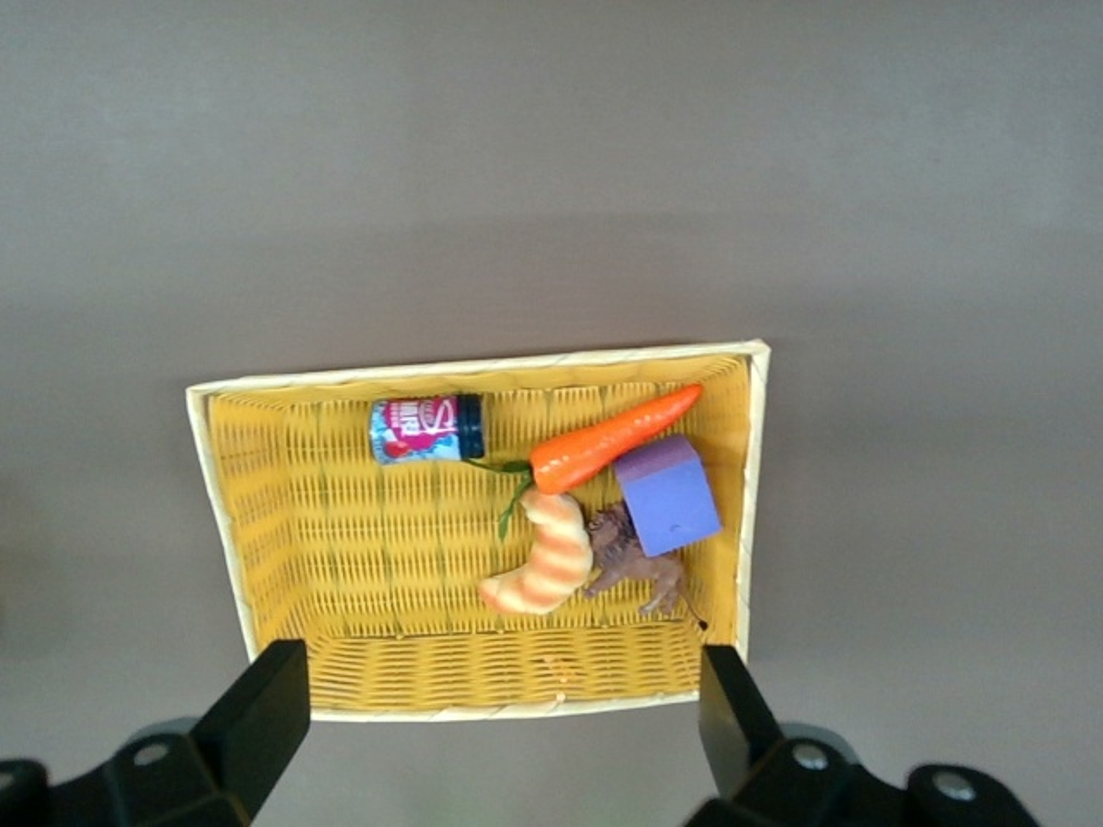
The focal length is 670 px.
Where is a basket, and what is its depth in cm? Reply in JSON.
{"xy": [357, 559], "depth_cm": 55.0}
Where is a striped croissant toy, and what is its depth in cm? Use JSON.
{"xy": [538, 586], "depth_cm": 52.5}
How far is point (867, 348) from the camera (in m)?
0.516
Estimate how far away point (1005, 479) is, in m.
0.555
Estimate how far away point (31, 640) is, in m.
0.560
